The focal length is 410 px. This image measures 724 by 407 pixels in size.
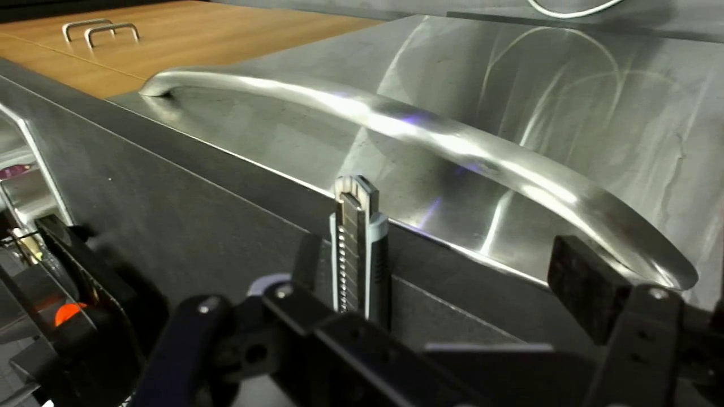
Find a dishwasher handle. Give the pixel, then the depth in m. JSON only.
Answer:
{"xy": [396, 121], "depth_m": 0.284}

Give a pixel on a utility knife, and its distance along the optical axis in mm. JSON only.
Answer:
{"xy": [362, 255], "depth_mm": 214}

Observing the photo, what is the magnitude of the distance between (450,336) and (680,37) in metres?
0.862

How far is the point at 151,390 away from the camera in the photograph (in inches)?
3.10

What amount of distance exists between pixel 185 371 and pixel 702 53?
2.628ft

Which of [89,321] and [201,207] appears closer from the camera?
[201,207]

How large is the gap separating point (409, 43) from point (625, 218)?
62.7cm

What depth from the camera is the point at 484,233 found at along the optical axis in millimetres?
255

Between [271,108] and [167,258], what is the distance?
20.3cm

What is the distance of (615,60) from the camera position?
60.7 centimetres

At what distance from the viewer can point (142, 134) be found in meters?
0.396

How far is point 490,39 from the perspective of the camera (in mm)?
761

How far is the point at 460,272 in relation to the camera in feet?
0.736

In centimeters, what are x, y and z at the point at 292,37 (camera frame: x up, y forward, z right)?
(35.1, 87.3, -14.7)

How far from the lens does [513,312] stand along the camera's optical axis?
0.201m

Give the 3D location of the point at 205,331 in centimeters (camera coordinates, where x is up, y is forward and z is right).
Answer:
(-2.9, 9.5, -3.6)

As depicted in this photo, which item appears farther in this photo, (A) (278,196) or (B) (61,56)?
(B) (61,56)

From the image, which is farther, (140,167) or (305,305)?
(140,167)

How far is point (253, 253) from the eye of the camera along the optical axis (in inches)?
12.84
